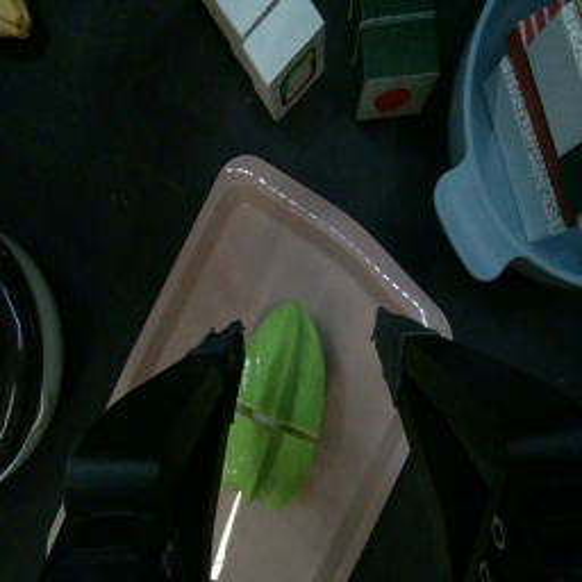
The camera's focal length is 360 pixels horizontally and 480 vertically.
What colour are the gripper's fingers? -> The gripper's fingers are black.
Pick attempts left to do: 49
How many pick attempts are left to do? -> There are 49 pick attempts left to do.
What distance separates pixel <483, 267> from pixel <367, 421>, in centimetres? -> It comes to 9.8 cm.
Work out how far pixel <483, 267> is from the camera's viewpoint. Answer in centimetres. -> Estimated at 15.8 cm.
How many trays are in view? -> There is one tray.
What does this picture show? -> A gripper is held over a tray with a green, ridged, fruit-like object on it, with a bowl-like container, boxes and other items around it on a dark surface.
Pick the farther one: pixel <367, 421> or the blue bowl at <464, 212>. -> Pixel <367, 421>.
